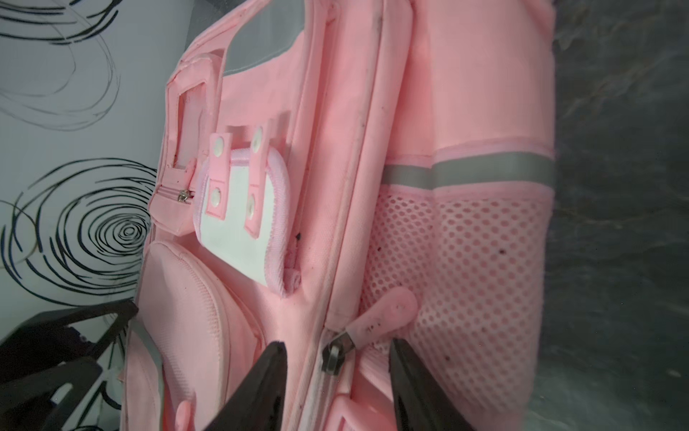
**Question:** For this image, determine the depth of the metal zip slider at column 332, row 354.
a) 0.10 m
b) 0.16 m
**Answer:** a

